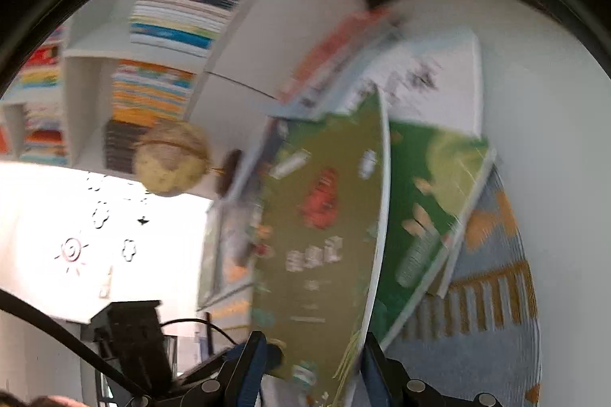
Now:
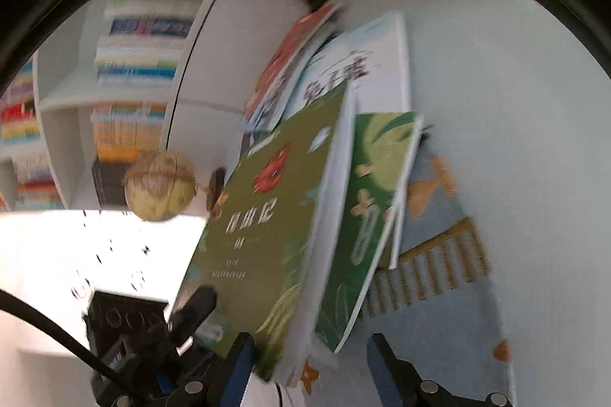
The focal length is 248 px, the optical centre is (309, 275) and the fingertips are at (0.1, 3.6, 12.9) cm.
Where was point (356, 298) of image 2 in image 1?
[394, 320]
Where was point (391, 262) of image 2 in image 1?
[439, 290]
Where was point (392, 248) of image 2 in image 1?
[443, 275]
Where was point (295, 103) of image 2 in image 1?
[347, 97]
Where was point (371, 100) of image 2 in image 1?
[439, 115]
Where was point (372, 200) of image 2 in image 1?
[430, 221]
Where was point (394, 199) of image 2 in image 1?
[454, 227]
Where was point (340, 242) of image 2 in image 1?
[386, 258]
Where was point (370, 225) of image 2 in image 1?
[423, 246]
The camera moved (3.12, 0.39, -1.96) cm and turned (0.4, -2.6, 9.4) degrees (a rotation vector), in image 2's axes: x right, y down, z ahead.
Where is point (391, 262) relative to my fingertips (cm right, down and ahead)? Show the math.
In image 1: (439, 290)
Lens distortion: too large to triangulate
Depth ~ 14.1 cm
Right of the camera ~ 4.9 cm
Down from the camera ~ -0.8 cm
From the fingertips = (right, down, depth) - fingertips = (4.9, -0.8, 14.1) - (0.1, 3.6, 12.9) = (4.8, -4.4, 1.2) cm
Would closing now pinch that exact spot? no
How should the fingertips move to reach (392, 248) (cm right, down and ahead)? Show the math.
In image 1: (443, 275)
Lens distortion: too large to triangulate
Depth ~ 14.0 cm
Right of the camera ~ 4.9 cm
Down from the camera ~ -1.6 cm
From the fingertips = (right, down, depth) - fingertips = (4.9, -1.6, 14.0) - (0.1, 3.6, 12.9) = (4.8, -5.2, 1.1) cm
Would closing now pinch that exact spot? no
